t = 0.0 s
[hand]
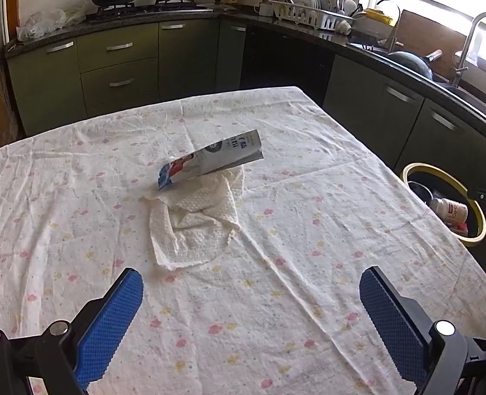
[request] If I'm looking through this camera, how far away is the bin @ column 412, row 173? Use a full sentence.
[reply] Measured from the camera, the bin @ column 412, row 173 is 19.7 in away.
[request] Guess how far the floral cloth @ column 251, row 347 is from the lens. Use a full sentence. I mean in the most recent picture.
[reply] The floral cloth @ column 251, row 347 sits 7.4 in from the camera.
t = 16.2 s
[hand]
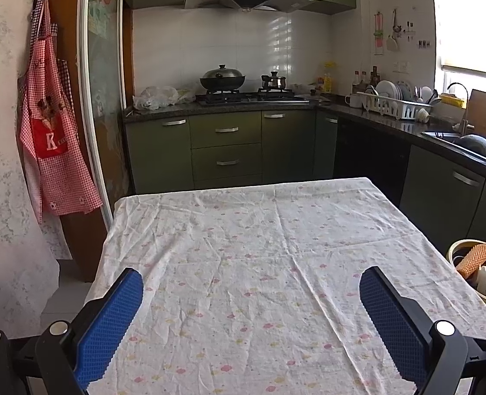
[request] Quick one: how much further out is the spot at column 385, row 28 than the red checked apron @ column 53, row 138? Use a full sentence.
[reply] The offset in depth of the spot at column 385, row 28 relative to the red checked apron @ column 53, row 138 is 24.7 in.
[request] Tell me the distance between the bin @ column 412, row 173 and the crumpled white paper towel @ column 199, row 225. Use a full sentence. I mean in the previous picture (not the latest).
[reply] The real-world distance between the bin @ column 412, row 173 and the crumpled white paper towel @ column 199, row 225 is approximately 19.0 in.
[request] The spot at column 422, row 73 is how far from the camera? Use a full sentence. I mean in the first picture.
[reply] The distance between the lens and the spot at column 422, row 73 is 31.2 in.
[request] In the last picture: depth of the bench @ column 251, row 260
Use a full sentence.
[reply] The bench @ column 251, row 260 is at a depth of 16.5 in.
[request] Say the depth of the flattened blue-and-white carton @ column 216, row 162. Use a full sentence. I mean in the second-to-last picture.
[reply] The distance from the camera to the flattened blue-and-white carton @ column 216, row 162 comes out to 11.5 in.
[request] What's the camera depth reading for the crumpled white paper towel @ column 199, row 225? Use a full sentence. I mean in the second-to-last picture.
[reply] Along the camera's viewing axis, the crumpled white paper towel @ column 199, row 225 is 10.6 in out.
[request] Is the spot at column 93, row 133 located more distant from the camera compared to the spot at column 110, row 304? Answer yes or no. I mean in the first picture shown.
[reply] Yes
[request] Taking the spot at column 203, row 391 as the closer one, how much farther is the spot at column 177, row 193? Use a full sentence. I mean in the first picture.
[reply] From the camera, the spot at column 177, row 193 is more distant than the spot at column 203, row 391 by 5.1 in.
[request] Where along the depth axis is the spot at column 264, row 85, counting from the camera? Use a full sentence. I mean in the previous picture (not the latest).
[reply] The spot at column 264, row 85 lies at roughly 51.8 in from the camera.
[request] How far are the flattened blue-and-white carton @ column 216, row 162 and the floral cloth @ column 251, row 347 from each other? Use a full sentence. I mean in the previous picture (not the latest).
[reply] Between the flattened blue-and-white carton @ column 216, row 162 and the floral cloth @ column 251, row 347, the distance is 7.6 in.
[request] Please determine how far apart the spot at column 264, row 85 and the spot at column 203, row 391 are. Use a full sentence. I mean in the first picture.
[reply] Measured point to point, the spot at column 264, row 85 and the spot at column 203, row 391 are 54.1 in apart.
